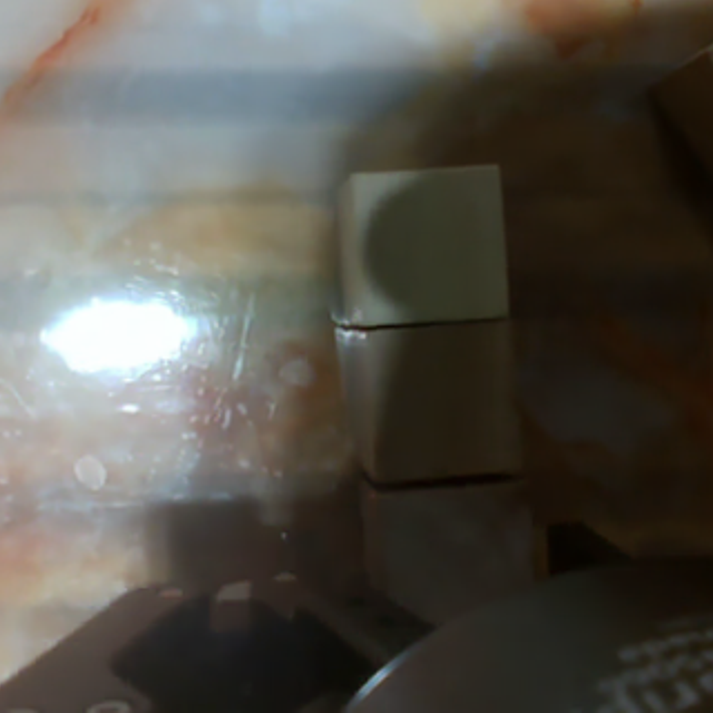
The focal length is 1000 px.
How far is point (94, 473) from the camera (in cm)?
22.3
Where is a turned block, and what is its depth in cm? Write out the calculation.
Pixel: (426, 375)
Endpoints: (423, 327), (435, 480)
Size in pixels = √((435 − 423)² + (480 − 327)²) = 153 px
Real size ≈ 3.0 cm
Distance from the camera = focal length × real size ÷ size in pixels = 1000 × 3.0 ÷ 153 = 19.6 cm
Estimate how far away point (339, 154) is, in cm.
22.5
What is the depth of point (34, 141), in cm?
22.3
